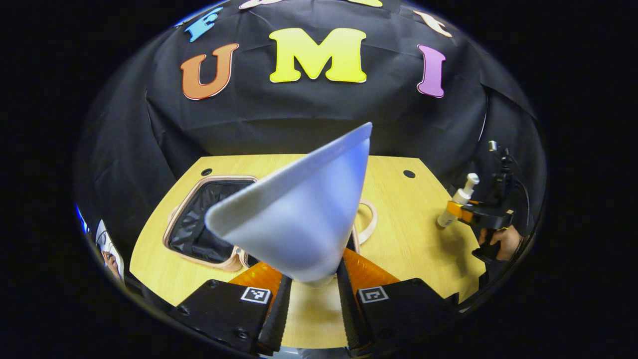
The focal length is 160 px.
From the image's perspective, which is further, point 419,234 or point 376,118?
point 376,118

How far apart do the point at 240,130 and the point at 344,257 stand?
0.63m

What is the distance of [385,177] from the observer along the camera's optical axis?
54.2 centimetres

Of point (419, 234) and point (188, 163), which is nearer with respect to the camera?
point (419, 234)

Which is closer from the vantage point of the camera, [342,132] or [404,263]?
[404,263]

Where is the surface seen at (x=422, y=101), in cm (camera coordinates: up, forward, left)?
(36.7, 45.8, -42.4)

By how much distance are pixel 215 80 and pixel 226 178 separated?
446 millimetres

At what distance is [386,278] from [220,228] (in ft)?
0.32

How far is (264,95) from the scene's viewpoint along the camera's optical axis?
46.1cm

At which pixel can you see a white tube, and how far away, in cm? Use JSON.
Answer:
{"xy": [299, 219], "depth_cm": 5.8}

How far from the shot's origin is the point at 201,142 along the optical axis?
57.1 centimetres

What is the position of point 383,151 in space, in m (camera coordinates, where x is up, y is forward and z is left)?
(0.145, 0.626, -0.277)

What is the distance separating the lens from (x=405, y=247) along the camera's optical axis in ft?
1.04

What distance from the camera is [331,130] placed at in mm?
565

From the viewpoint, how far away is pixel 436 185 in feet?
1.66

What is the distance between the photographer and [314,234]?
0.07 meters

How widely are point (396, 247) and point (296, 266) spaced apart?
347 mm

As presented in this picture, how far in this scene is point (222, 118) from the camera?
1.669 feet
